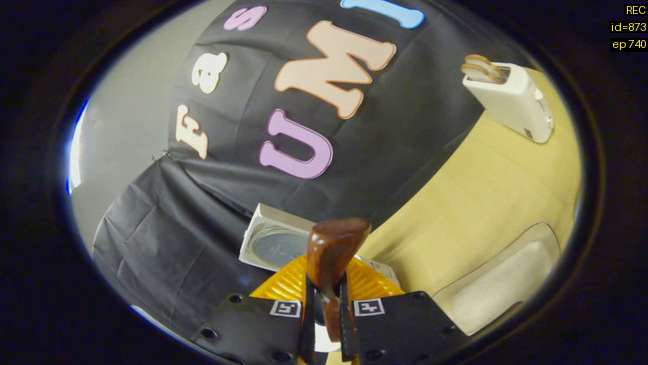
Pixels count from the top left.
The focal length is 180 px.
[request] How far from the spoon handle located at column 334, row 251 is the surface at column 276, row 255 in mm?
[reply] 326
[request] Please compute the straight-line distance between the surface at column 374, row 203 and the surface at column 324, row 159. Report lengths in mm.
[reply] 308
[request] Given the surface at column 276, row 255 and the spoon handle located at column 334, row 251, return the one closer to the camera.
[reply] spoon handle located at column 334, row 251
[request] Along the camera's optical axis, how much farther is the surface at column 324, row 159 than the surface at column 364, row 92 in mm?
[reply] 170
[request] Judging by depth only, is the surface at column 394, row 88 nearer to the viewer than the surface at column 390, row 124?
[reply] yep
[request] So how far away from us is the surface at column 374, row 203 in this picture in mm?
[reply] 706
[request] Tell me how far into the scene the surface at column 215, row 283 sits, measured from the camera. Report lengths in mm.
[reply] 445
